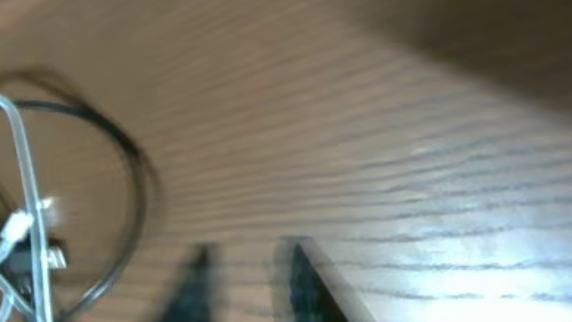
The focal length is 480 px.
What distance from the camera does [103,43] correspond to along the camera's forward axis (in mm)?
217

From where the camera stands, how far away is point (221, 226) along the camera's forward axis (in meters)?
0.204

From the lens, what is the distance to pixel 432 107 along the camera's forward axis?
15.1 cm

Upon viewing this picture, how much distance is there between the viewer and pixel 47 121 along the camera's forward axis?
0.251m

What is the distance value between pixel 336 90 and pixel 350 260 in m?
0.060

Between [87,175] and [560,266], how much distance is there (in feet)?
0.678

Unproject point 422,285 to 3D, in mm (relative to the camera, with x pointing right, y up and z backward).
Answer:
(44, -40, -165)

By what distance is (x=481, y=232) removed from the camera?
152 millimetres

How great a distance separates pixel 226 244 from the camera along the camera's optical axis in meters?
0.204

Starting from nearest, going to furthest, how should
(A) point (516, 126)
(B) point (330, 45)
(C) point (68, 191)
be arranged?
(A) point (516, 126), (B) point (330, 45), (C) point (68, 191)

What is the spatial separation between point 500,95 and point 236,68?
9.2 cm

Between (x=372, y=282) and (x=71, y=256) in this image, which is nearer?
(x=372, y=282)

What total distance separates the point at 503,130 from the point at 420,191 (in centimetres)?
3.1

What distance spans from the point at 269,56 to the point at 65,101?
12.8 cm

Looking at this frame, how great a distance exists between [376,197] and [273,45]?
0.212 ft

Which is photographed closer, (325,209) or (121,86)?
(325,209)

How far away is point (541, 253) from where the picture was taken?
146mm

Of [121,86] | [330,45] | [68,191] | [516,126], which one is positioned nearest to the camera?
[516,126]

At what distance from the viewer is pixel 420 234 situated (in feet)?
0.530

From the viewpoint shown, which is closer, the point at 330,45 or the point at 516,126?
the point at 516,126

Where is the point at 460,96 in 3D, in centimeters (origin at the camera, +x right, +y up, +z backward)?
(5.2, 1.9, -14.7)

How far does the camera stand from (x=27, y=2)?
24.1 cm

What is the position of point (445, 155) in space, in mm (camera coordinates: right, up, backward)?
(49, 2, -152)
